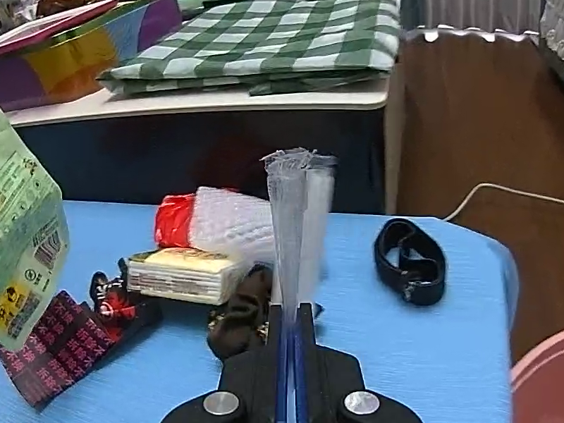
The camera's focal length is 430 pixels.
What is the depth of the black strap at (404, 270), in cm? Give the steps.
Physical size ≈ 4.5 cm
Endpoints: (390, 289), (431, 238)
Apparent size = √((431 - 390)² + (289 - 238)²) = 65 px
Depth = focal length · physical size / apparent size = 430 · 4.5 / 65 = 29.8 cm
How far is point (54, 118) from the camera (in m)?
0.377
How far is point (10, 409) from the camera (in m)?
0.235
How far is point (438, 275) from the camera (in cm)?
26.0
